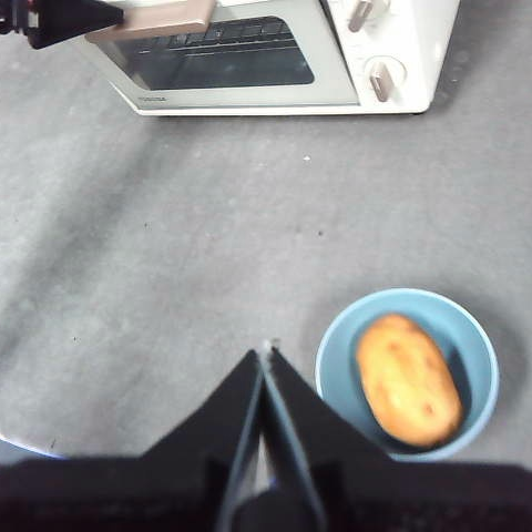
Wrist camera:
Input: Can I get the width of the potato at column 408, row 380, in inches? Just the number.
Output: 2.4
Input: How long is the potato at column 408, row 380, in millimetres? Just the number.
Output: 93
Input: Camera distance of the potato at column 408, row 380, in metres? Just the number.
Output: 0.337
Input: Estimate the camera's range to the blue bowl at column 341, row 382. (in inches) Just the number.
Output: 14.9
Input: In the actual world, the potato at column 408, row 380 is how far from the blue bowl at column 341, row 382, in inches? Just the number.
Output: 2.3
